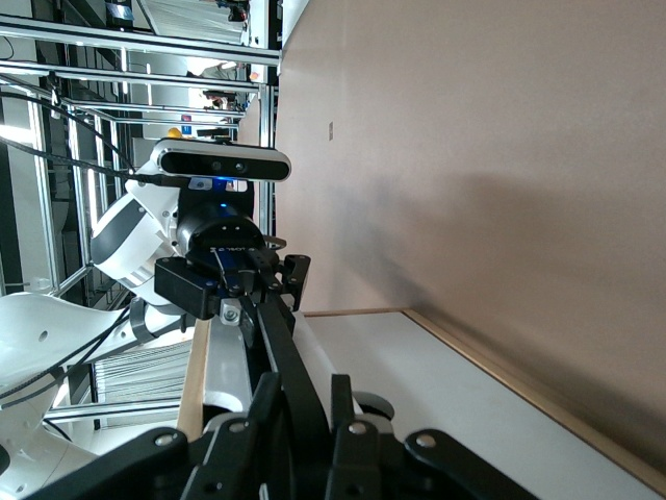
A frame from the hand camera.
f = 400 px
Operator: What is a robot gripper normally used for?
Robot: Grasping and holding objects
Operator: what's the real distance the point at [562, 19] to the point at [493, 174]
Tell me briefly.
Robot: 0.091 m
Operator: Give the 3D distance separating the point at [389, 378] and the point at [168, 291]. Tell me briefly.
Robot: 0.164 m
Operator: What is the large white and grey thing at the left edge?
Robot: A robot arm
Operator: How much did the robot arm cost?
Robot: Can't tell from the photo
Operator: Give me the direct distance from the bar at [276, 333] to the point at [343, 207]. Tell me briefly.
Robot: ~0.421 m
